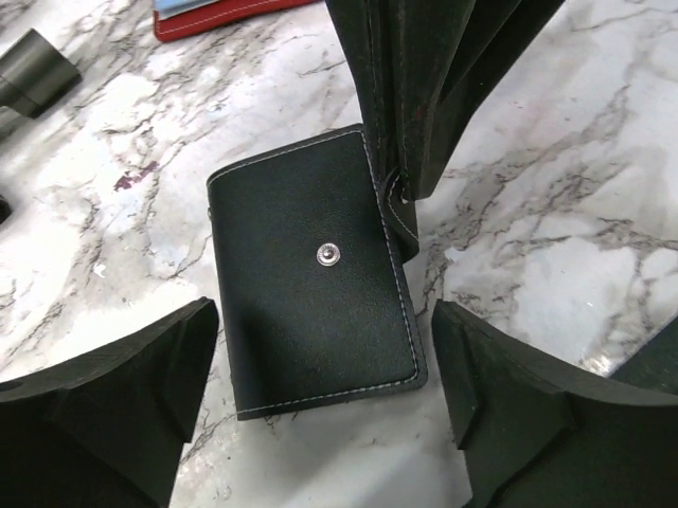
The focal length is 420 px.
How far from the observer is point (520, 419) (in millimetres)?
80

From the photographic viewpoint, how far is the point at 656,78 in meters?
0.191

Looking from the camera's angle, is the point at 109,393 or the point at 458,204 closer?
the point at 109,393

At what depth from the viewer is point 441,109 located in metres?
0.111

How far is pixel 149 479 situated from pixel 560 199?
0.180 m

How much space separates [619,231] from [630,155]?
0.038 meters

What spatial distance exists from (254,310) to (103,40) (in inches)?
8.20

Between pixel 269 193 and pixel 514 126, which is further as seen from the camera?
pixel 514 126

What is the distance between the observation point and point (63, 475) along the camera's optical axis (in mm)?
70

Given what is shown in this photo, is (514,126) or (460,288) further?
(514,126)

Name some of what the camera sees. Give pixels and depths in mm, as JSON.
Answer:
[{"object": "black holder", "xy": [287, 350], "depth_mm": 150}, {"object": "red holder", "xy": [213, 21], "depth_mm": 233}]

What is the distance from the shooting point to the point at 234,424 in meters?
0.167

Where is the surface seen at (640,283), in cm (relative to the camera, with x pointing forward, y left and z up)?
(16.4, -11.9, -1.0)

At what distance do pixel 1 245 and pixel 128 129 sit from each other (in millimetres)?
87

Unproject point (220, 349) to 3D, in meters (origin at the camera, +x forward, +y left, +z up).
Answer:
(0.178, 0.052, -0.039)

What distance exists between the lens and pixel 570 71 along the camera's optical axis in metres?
0.198

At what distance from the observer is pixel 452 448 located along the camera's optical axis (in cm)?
15.4

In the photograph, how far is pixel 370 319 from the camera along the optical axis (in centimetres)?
14.6
